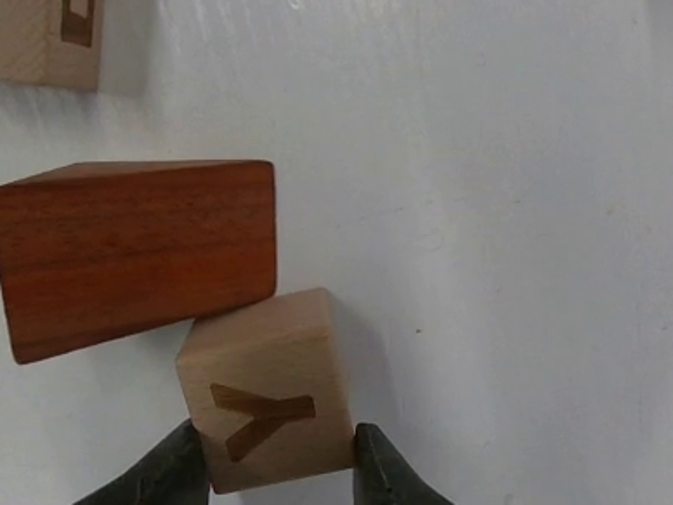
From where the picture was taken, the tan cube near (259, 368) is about 5.0 in away.
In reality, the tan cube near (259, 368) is 1.2 in wide.
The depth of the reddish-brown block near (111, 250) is 4.7 in.
